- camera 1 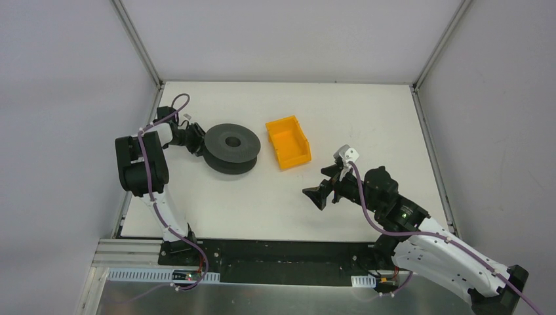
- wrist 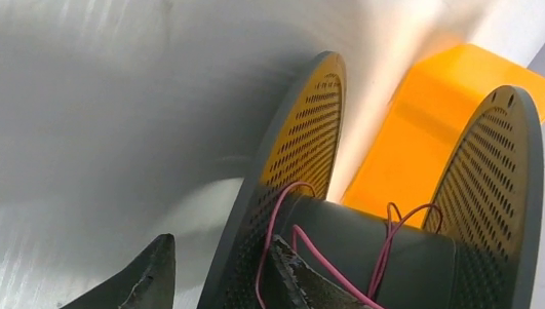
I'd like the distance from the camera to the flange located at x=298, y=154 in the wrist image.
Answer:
16.9 cm
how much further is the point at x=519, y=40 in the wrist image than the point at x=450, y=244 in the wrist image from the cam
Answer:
38.4 cm
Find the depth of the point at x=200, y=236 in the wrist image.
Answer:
20.2 cm
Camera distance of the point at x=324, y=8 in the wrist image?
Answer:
17.9 cm
